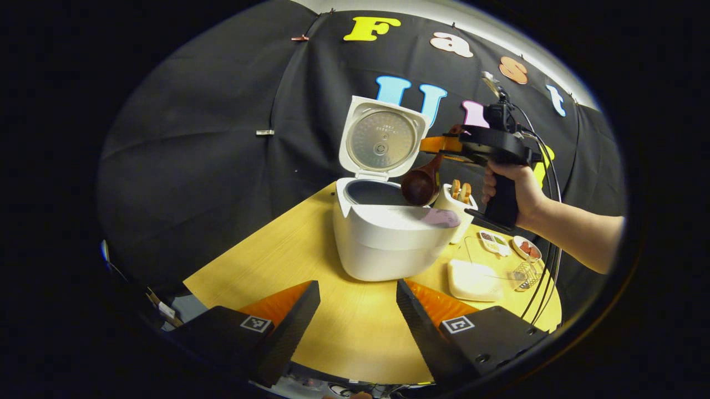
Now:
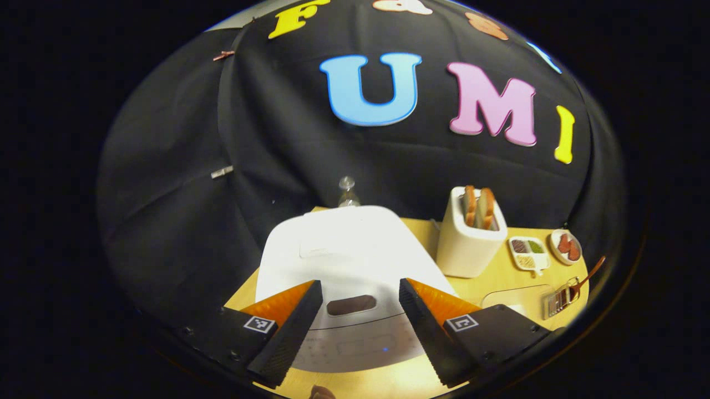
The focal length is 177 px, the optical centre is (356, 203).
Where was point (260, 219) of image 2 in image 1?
[280, 183]
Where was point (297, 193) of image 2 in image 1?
[320, 168]
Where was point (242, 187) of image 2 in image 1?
[275, 150]
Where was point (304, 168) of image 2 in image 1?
[337, 149]
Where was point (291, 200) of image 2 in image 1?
[311, 174]
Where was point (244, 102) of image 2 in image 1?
[305, 85]
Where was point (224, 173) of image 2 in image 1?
[267, 134]
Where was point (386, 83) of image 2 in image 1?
[417, 106]
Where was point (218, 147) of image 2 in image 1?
[269, 112]
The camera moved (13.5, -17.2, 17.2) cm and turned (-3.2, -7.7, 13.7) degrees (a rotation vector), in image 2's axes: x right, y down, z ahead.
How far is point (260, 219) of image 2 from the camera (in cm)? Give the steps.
Same point in image 1: (280, 183)
Lens distortion: too large to triangulate
Estimated depth ≈ 75.6 cm
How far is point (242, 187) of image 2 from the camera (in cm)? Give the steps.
Same point in image 1: (275, 150)
Lens distortion: too large to triangulate
Estimated depth ≈ 67.7 cm
